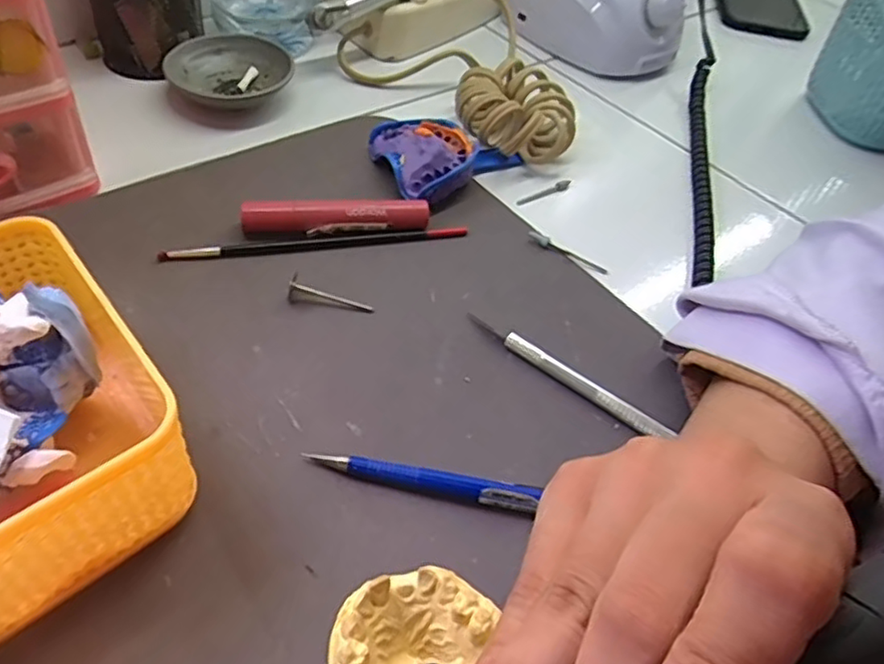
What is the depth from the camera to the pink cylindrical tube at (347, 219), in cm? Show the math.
Opposite edges: (240, 219), (430, 212)
Real span across the view ≈ 10.9 cm
Apparent span = √((430 - 240)² + (219 - 212)²) = 190 px
Focal length ≈ 620 px
Distance = focal length × real span / apparent span = 620 × 10.9 / 190 = 35.6 cm
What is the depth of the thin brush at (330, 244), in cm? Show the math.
Opposite edges: (156, 257), (467, 232)
Real span across the view ≈ 17.6 cm
Apparent span = √((467 - 156)² + (257 - 232)²) = 312 px
Distance = focal length × real span / apparent span = 620 × 17.6 / 312 = 35.0 cm
